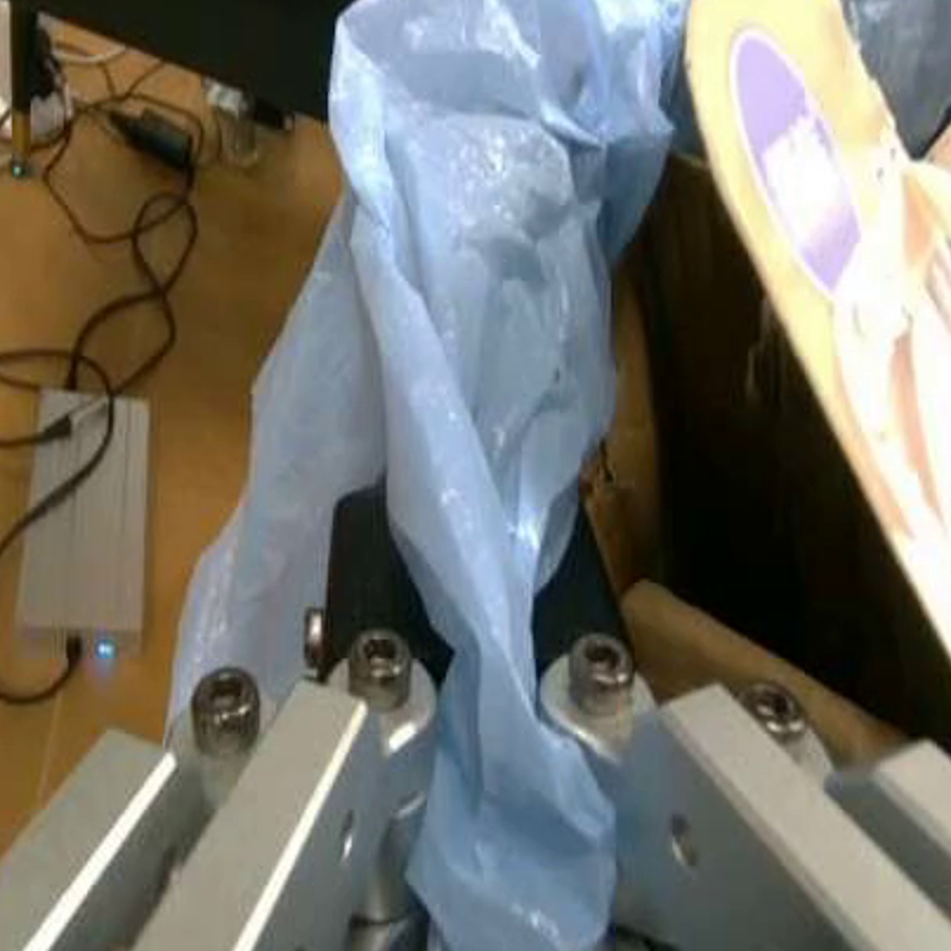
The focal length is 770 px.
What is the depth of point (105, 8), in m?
0.22
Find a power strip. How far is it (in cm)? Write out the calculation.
Location: (83, 527)
Edge pixels: (30, 514), (146, 520)
Size in pixels = sqrt((146 - 30)^2 + (520 - 514)^2) = 116 px
Physical size ≈ 12.9 cm
Depth = focal length * physical size / size in pixels = 770 * 12.9 / 116 = 85.6 cm
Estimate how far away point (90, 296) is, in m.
1.09
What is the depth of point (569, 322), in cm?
10.3
